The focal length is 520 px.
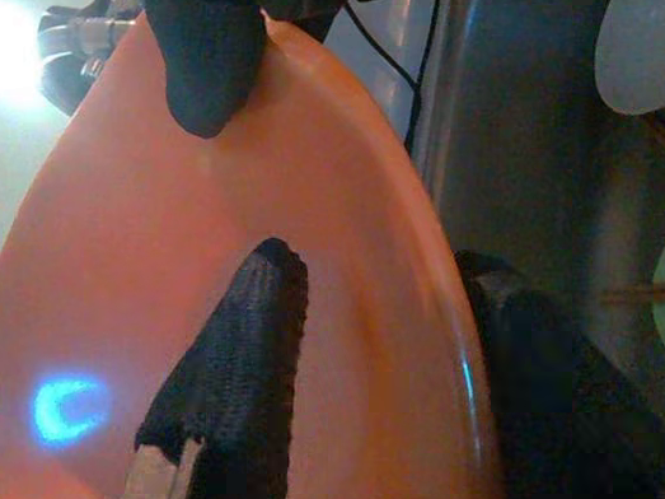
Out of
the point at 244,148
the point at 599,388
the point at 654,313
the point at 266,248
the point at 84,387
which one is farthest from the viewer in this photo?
the point at 654,313

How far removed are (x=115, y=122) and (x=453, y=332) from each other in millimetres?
150

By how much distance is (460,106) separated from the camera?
507 millimetres

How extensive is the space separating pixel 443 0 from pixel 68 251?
1.739 ft

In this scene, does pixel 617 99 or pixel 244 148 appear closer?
pixel 244 148

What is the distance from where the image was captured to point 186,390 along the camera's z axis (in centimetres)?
6.6

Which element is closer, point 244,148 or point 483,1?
point 244,148

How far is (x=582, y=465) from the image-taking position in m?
0.061

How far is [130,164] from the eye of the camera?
18.1 cm

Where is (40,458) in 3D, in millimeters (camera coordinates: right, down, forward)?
(-115, 82, 203)

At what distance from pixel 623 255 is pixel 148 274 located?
408mm

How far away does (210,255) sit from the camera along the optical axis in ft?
0.567

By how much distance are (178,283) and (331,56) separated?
11.2cm

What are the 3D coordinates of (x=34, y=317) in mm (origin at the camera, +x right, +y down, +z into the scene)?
(-124, 28, 213)

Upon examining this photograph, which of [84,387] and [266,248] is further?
[84,387]

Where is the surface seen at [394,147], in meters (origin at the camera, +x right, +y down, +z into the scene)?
(0.010, -0.017, 0.084)

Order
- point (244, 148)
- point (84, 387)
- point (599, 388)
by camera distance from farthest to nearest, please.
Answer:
1. point (84, 387)
2. point (244, 148)
3. point (599, 388)

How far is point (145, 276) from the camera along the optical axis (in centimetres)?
19.5

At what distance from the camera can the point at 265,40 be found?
11.1 cm

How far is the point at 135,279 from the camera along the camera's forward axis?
7.80 inches

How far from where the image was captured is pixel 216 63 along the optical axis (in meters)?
0.116

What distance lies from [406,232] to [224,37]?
64 millimetres

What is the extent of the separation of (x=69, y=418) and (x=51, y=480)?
0.023 meters
